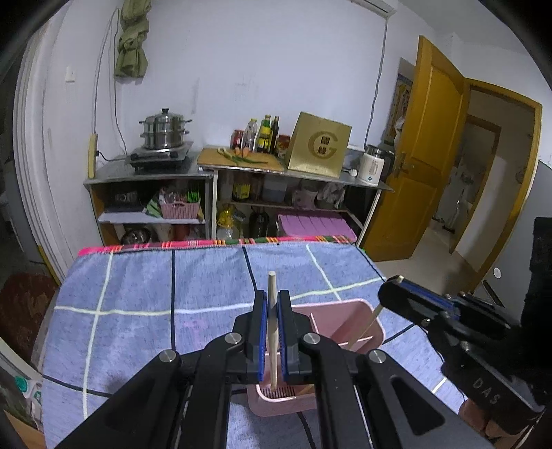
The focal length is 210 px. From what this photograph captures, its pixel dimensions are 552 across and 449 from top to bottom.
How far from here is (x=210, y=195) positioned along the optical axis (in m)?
1.036

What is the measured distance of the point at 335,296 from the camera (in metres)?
0.429

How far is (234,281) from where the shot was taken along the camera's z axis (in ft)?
1.356

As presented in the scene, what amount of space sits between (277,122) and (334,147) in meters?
0.484

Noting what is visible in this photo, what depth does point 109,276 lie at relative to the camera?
34.4 cm

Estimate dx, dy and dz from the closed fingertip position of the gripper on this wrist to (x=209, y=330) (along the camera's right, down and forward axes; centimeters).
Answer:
(-10.5, 11.1, 18.8)

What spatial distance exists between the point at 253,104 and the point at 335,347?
146.4cm

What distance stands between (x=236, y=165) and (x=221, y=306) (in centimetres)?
78.2

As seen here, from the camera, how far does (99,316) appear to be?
0.270m

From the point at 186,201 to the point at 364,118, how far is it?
55.62 inches

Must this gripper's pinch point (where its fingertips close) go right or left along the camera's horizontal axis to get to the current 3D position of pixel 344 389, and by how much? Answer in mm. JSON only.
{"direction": "right", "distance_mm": 23}

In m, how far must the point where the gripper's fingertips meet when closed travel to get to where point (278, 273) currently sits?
0.326

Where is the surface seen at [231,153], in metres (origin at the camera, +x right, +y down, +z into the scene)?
(-0.235, -0.488, 1.092)

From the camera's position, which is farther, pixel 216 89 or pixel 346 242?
pixel 216 89

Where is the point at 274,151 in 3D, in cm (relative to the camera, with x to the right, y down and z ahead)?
(0.3, -60.8, 133.6)

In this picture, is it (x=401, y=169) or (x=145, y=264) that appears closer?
(x=145, y=264)

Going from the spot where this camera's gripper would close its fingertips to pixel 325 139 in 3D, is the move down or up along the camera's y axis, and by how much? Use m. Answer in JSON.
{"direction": "up", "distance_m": 0.555}

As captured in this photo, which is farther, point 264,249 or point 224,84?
point 224,84

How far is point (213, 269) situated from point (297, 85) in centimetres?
134.8

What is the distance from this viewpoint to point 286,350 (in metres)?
0.074

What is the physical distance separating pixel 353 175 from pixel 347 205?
0.417 metres

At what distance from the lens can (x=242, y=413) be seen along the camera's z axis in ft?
0.705

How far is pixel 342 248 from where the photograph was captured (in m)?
0.568

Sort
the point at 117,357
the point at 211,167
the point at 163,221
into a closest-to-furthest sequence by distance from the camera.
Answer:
the point at 117,357 → the point at 211,167 → the point at 163,221

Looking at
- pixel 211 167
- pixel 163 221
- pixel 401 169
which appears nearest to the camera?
pixel 211 167

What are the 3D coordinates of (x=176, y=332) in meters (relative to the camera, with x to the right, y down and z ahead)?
(-0.158, 0.148, 0.299)

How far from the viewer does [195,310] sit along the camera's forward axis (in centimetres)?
34.4
